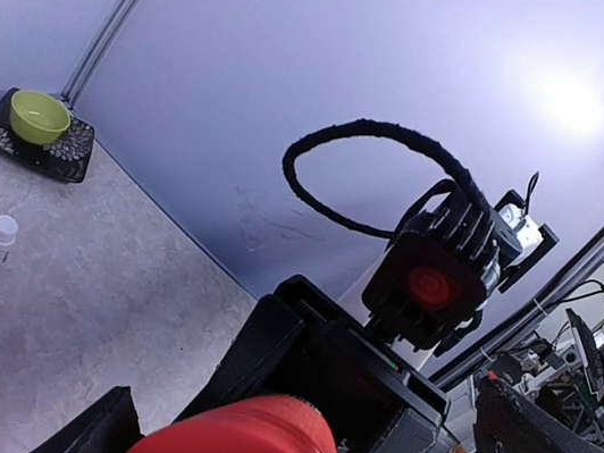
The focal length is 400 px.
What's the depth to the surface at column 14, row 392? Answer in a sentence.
The surface at column 14, row 392 is at a depth of 11.9 inches.

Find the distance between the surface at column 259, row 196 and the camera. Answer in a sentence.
Looking through the camera, the surface at column 259, row 196 is about 29.9 inches away.

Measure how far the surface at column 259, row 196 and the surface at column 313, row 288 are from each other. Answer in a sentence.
The surface at column 313, row 288 lies at a distance from the surface at column 259, row 196 of about 23.1 inches.

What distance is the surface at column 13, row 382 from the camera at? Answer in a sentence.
Along the camera's viewing axis, the surface at column 13, row 382 is 12.1 inches out.

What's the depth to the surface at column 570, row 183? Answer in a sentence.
The camera is separated from the surface at column 570, row 183 by 24.5 inches.

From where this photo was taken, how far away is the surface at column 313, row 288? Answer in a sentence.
In this image, the depth of the surface at column 313, row 288 is roughly 7.2 inches.

